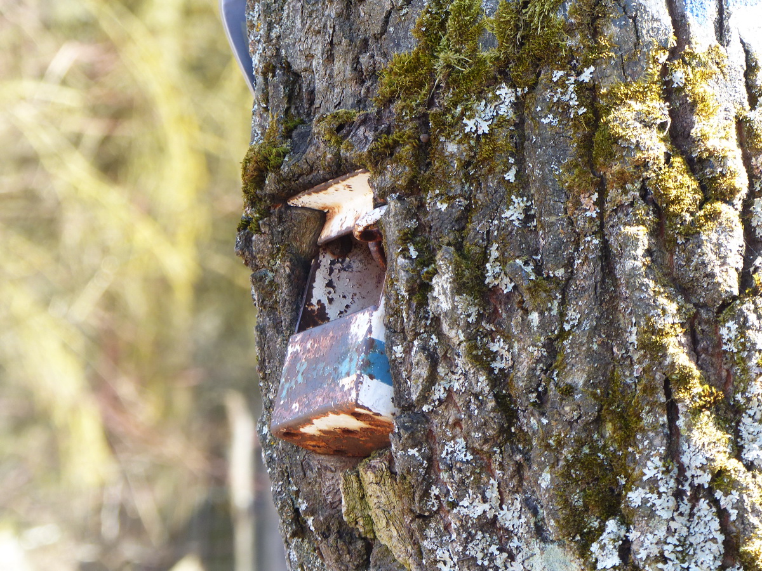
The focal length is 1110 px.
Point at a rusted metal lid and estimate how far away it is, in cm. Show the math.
Location: (339, 202)
Edges: (292, 205), (369, 186)
Size in pixels = √((369 − 292)² + (205 − 186)²) = 79 px
Real size ≈ 4.0 cm
Depth = focal length × real size ÷ size in pixels = 1110 × 4.0 ÷ 79 = 56.2 cm
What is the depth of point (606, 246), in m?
0.453
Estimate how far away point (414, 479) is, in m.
0.484
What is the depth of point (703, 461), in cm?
42.7
